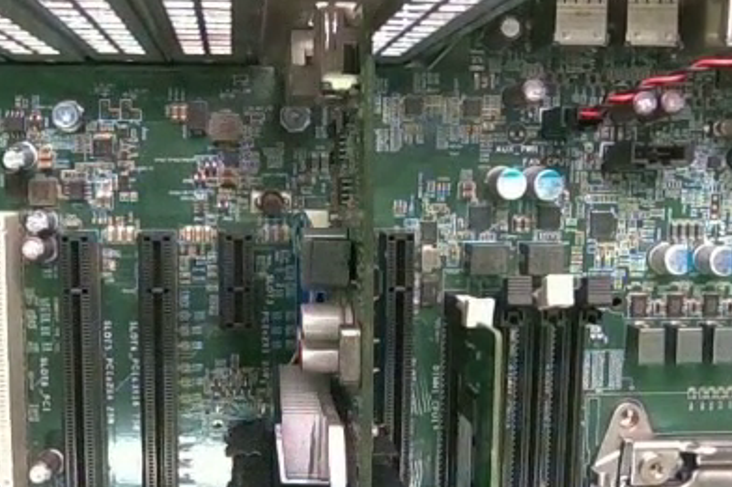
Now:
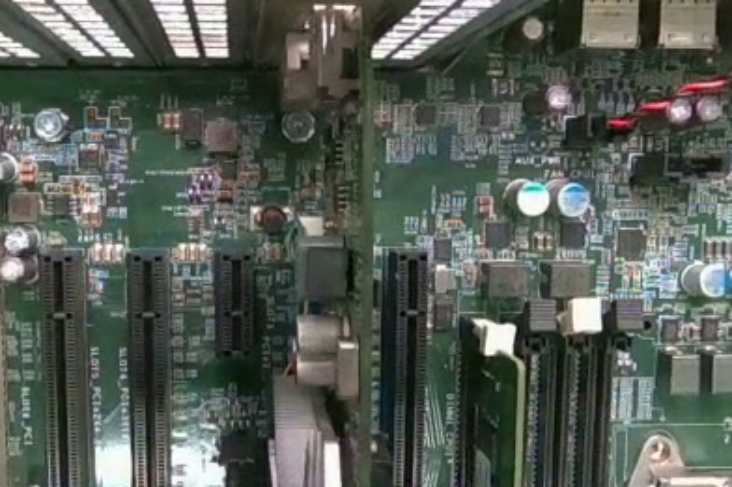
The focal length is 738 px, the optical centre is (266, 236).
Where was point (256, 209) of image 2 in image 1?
[257, 194]
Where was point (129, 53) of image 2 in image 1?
[141, 50]
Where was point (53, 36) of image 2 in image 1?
[74, 35]
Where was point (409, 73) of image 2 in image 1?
[398, 68]
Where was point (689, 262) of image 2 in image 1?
[656, 243]
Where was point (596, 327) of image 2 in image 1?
[569, 301]
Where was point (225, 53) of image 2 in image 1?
[228, 50]
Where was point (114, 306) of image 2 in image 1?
[126, 283]
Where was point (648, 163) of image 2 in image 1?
[617, 151]
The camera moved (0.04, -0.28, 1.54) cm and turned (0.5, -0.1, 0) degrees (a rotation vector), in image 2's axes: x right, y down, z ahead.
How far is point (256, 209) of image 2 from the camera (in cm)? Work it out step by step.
Match in image 1: (257, 194)
Lens distortion: small
Without the rotation = (257, 194) rotated by (-0.5, 0.1, 0) degrees = (258, 200)
Disparity in y = 200 - 209 = -9 px, too small to triangulate
Depth ≈ 17.8 cm
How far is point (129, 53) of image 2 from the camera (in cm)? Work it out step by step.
Match in image 1: (141, 50)
Lens distortion: small
Without the rotation = (141, 50) rotated by (-0.5, 0.1, 0) degrees = (143, 57)
Disparity in x = 143 - 129 = 14 px
Pixels from centre = 143 - 266 = -123 px
Depth = (focal length × move right - pixels from centre × move ahead) / disparity = (738 × 0.04 - (-123) × 1.54) / 14 = (29.52 - (-189.42)) / 14 = 218.94 / 14 = 15.6 cm
